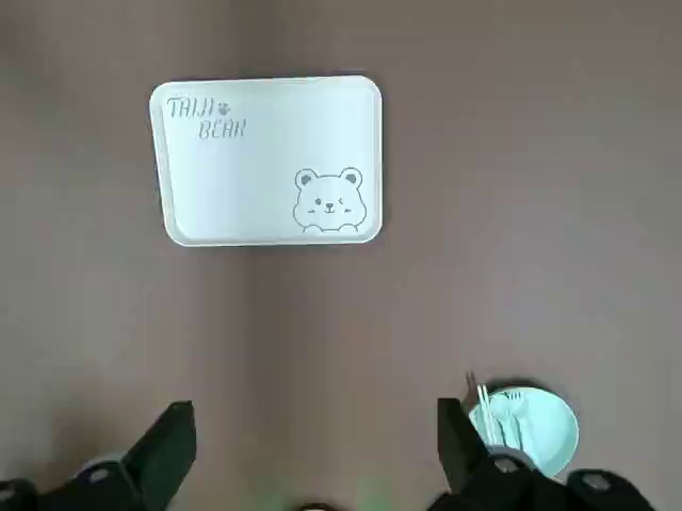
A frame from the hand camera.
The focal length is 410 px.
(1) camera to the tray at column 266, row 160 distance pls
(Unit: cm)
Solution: Roughly 56.5 cm.
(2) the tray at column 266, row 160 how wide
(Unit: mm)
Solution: I'd estimate 311 mm.
